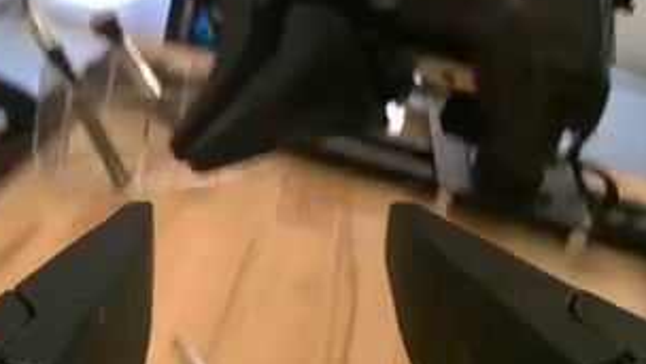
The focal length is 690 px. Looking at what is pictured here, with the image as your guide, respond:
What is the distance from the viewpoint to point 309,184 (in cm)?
55.9

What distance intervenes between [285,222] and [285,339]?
4.75 inches

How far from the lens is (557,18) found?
1.646 ft

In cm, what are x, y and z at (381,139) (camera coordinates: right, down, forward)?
(5.0, -3.9, 63.8)

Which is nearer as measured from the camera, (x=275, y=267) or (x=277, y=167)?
(x=275, y=267)

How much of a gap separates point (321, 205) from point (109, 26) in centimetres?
20.7

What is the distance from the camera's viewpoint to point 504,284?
0.08m

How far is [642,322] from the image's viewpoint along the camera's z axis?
0.07 meters

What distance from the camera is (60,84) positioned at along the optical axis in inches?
17.50

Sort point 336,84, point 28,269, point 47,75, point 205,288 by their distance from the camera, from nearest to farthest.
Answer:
point 336,84
point 28,269
point 205,288
point 47,75

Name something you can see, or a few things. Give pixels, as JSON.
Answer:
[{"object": "clear holder", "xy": [94, 122]}]

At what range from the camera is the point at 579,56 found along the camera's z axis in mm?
513

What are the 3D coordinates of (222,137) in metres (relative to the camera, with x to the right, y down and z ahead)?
(-0.040, -0.017, 0.266)

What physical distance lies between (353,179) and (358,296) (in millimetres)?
156

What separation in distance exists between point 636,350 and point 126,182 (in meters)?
0.44

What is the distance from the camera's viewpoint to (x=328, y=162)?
59.7 centimetres

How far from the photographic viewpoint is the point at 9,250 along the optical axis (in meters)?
0.38

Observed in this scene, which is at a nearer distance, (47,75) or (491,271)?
(491,271)
